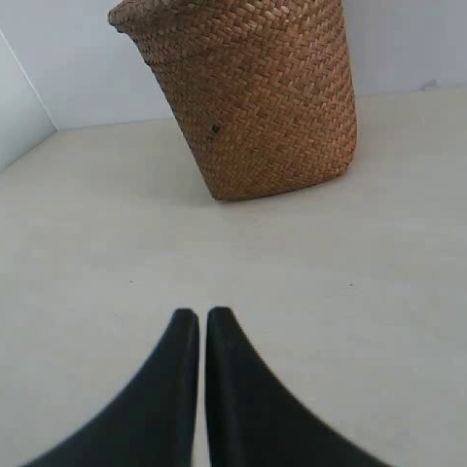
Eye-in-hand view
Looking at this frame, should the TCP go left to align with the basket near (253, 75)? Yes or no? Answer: no
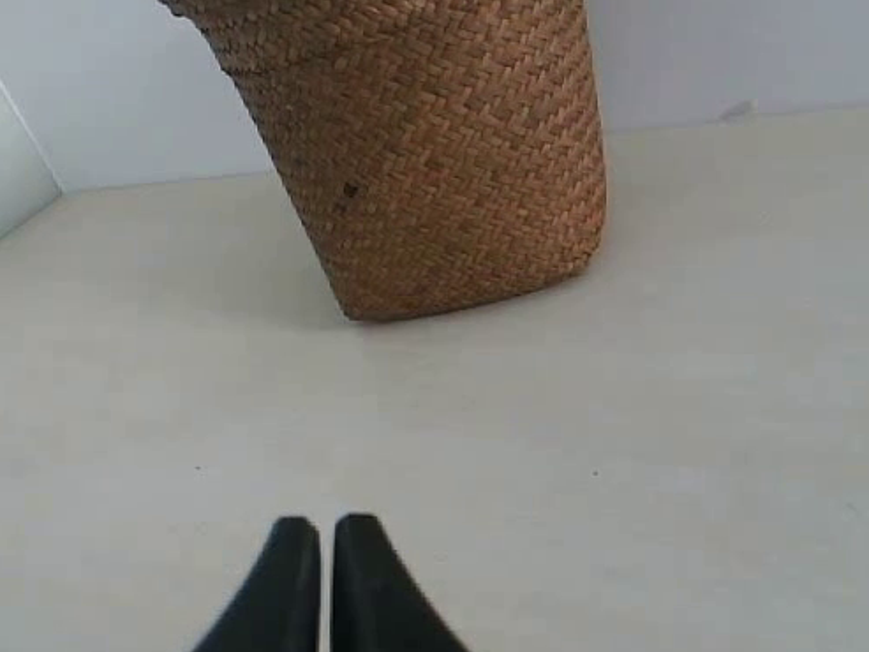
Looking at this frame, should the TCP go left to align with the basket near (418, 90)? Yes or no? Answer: no
